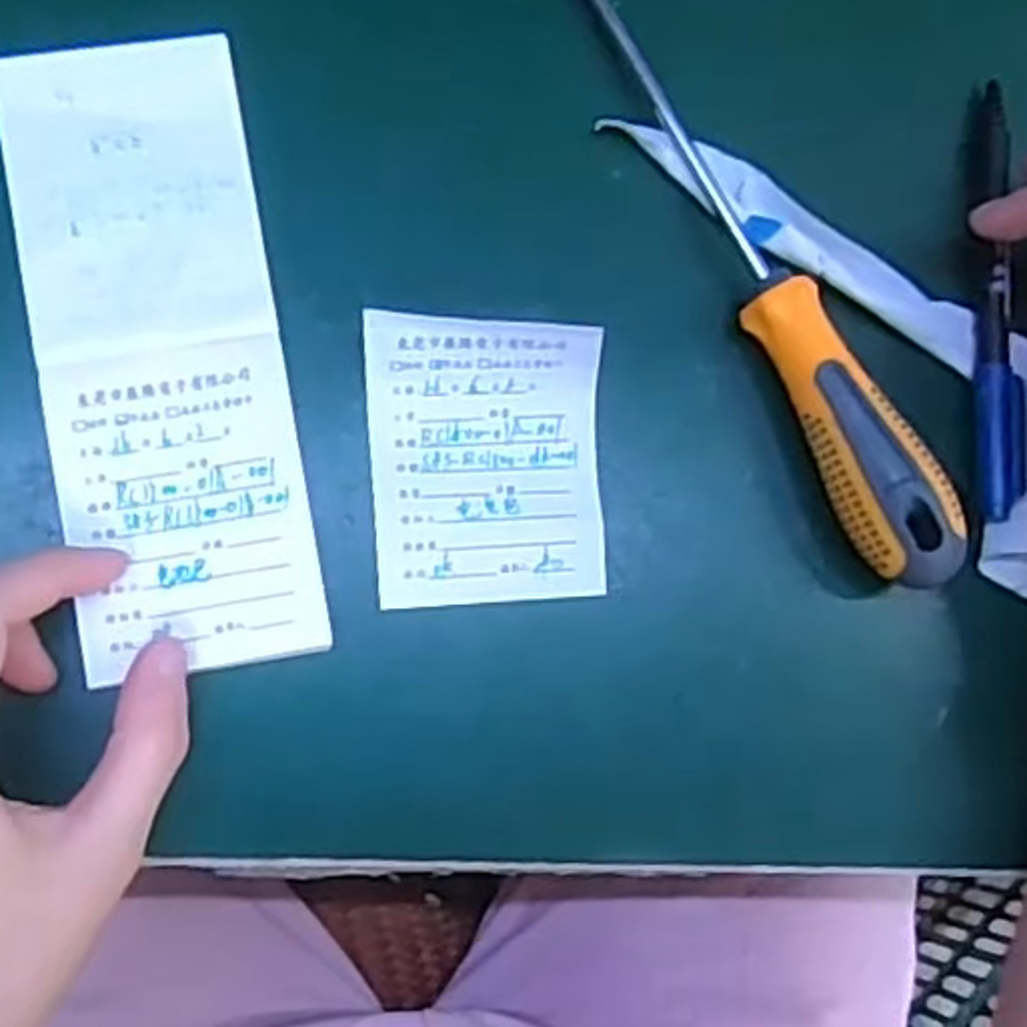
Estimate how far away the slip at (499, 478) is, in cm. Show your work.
Opposite edges: (484, 319), (484, 605)
Real size: about 7.9 cm
Size in pixels = 605 - 319 = 286 px
Focal length: about 1210 px
Depth = focal length * real size / size in pixels = 1210 * 7.9 / 286 = 33.4 cm
